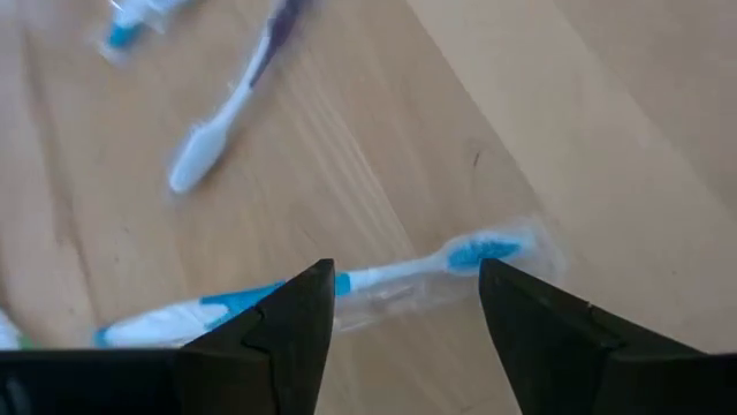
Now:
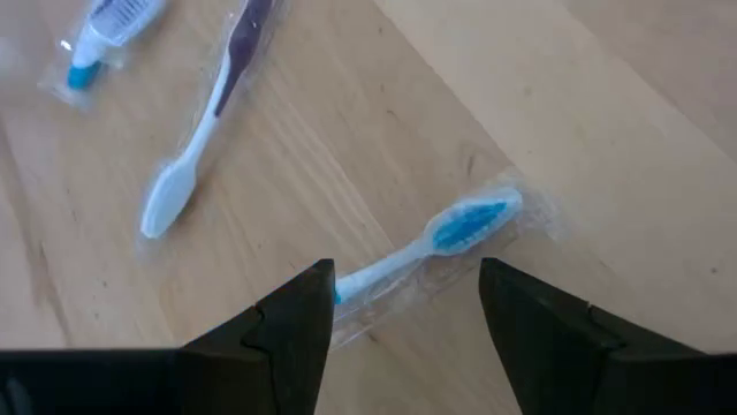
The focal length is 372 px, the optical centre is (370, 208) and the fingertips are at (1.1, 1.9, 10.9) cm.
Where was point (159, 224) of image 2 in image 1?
[187, 179]
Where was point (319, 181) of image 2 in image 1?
[340, 160]
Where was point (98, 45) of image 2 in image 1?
[142, 8]
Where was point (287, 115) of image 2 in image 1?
[315, 95]
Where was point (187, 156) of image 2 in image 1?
[219, 120]
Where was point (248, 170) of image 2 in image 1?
[274, 139]
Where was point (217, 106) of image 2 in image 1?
[252, 78]
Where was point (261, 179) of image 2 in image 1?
[287, 150]
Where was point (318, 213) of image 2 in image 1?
[337, 190]
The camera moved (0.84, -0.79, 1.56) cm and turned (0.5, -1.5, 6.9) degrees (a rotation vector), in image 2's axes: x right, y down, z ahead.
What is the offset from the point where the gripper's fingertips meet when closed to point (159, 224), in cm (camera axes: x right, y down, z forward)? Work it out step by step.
Match in image 1: (187, 179)
Lens distortion: small
With the camera's turn undone = (187, 179) rotated by (-0.5, 1.5, -6.9) degrees = (197, 204)
Parallax in x = 197 − 159 = 38 px
Pixels from centre = 197 − 370 = -173 px
Depth = (focal length × move right − pixels from centre × move ahead) / parallax = (372 × 0.84 − (-173) × 1.56) / 38 = (312.48 − (-269.88)) / 38 = 582.36 / 38 = 15.3 cm
Right of the camera = (x − centre x) × depth / focal length = (159 − 370) × 15.3 / 372 = -8.7 cm
Down from the camera = (y − centre y) × depth / focal length = (224 − 208) × 15.3 / 372 = 0.7 cm
From the fingertips = (right, down, depth) − fingertips = (-8.7, 0.7, 15.3) − (1.1, 1.9, 10.9) = (-9.8, -1.2, 4.4) cm
Would closing now pinch that exact spot? no
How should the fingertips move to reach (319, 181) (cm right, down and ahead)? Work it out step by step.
Match in image 1: (340, 160)
Lens distortion: small
With the camera's turn undone = (340, 160) rotated by (-0.5, 1.5, -6.9) degrees = (344, 167)
Parallax in x = 344 − 319 = 25 px
Pixels from centre = 344 − 370 = -26 px
Depth = (focal length × move right − pixels from centre × move ahead) / parallax = (372 × 0.84 − (-26) × 1.56) / 25 = (312.48 − (-40.56)) / 25 = 353.04 / 25 = 14.1 cm
Right of the camera = (x − centre x) × depth / focal length = (319 − 370) × 14.1 / 372 = -1.9 cm
Down from the camera = (y − centre y) × depth / focal length = (181 − 208) × 14.1 / 372 = -1.0 cm
From the fingertips = (right, down, depth) − fingertips = (-1.9, -1.0, 14.1) − (1.1, 1.9, 10.9) = (-3.0, -2.9, 3.2) cm
Would closing now pinch that exact spot? no
